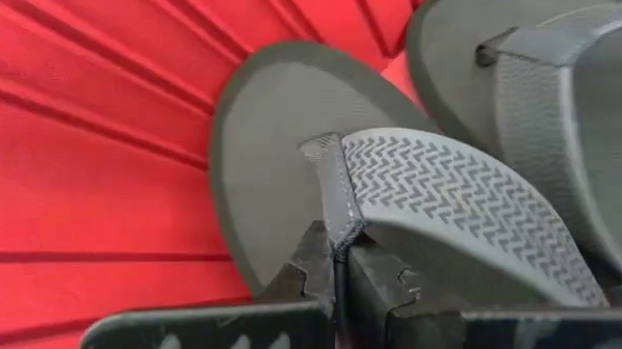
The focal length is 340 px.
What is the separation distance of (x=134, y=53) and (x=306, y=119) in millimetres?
73

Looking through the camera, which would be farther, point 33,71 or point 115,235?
point 115,235

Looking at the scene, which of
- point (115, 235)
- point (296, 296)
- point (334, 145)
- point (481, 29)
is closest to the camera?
point (296, 296)

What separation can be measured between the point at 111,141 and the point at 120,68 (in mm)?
34

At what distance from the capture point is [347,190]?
0.099m

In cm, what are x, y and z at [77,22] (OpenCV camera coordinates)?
(-8.0, -5.3, 11.4)

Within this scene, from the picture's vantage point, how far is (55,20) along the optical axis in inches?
4.33

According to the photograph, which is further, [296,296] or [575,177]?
[575,177]

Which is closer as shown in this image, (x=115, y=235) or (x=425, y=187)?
(x=425, y=187)

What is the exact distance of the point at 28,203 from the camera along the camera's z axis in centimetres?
11.7

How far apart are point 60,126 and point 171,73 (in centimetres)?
4.8

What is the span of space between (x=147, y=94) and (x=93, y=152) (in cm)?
3.3

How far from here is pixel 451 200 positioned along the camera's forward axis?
0.317 ft

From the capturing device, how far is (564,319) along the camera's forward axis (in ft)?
0.114

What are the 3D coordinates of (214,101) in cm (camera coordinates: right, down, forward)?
(-4.8, -3.6, 16.6)

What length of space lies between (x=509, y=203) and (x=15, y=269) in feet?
0.516

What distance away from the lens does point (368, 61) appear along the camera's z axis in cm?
21.8

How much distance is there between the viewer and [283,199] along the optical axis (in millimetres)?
143

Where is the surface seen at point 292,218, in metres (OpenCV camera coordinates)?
(-0.008, 0.018, 0.139)

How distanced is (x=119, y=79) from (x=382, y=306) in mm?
131

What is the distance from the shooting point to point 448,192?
9.8cm

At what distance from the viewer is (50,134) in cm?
12.6

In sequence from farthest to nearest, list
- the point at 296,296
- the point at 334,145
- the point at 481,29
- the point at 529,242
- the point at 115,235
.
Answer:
1. the point at 481,29
2. the point at 115,235
3. the point at 334,145
4. the point at 529,242
5. the point at 296,296
